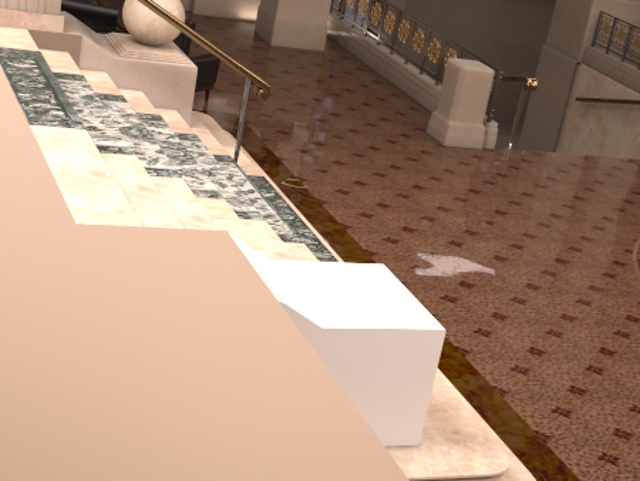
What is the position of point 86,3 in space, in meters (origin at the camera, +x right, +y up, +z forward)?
(-2.27, 2.30, 12.59)

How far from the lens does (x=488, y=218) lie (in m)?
10.7

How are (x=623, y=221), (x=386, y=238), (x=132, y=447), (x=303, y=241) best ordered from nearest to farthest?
1. (x=132, y=447)
2. (x=303, y=241)
3. (x=386, y=238)
4. (x=623, y=221)

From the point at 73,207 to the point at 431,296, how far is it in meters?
3.18

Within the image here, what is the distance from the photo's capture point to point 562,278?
31.6 ft

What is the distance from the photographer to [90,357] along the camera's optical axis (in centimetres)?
488

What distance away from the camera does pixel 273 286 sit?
19.6 feet

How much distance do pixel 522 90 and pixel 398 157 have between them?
1.73 m

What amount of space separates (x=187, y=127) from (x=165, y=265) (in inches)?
167

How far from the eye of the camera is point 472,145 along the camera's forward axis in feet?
42.1

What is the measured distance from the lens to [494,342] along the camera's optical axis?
8.21m

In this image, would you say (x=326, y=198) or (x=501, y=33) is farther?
(x=501, y=33)

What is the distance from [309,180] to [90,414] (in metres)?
6.49

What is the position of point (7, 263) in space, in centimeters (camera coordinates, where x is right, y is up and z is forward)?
(-136, -11, 558)

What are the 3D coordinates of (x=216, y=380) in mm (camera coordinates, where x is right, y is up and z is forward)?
(-400, -547, 4883)

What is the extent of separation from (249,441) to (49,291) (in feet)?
4.51

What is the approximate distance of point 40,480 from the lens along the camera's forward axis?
13.2 ft

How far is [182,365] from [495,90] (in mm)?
8419

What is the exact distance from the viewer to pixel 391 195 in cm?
1083

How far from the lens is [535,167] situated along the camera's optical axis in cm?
1261

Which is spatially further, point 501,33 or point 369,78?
point 501,33

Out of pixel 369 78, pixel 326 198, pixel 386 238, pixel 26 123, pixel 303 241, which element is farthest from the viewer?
pixel 369 78

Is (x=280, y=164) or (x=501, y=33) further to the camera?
(x=501, y=33)
